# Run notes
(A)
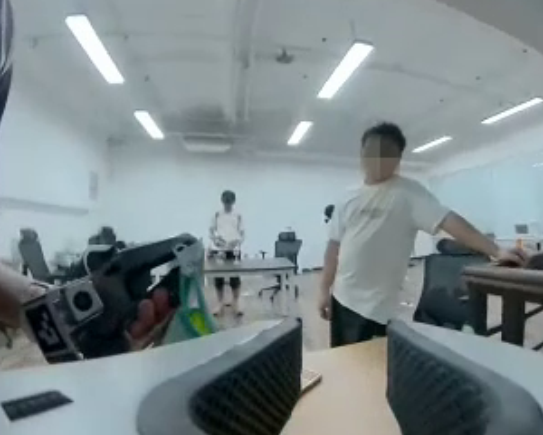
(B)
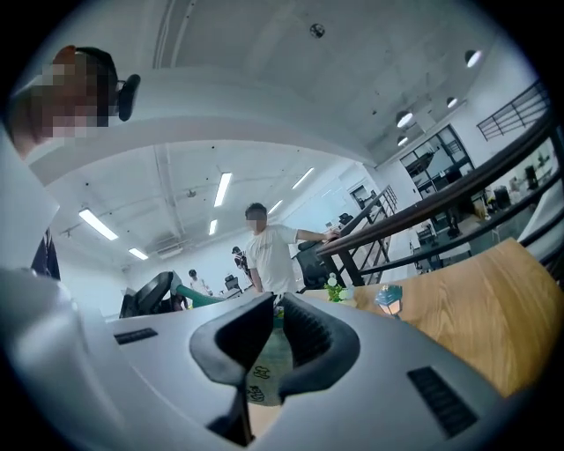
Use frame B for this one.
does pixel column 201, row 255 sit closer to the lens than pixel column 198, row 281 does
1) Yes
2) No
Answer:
2
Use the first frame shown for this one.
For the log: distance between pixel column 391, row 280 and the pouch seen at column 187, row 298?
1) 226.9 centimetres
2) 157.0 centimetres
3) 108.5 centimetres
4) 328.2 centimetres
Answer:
3
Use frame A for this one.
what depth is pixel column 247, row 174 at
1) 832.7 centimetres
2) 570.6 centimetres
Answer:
2
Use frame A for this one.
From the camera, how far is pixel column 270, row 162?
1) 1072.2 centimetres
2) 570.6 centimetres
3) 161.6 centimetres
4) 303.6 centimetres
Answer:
2
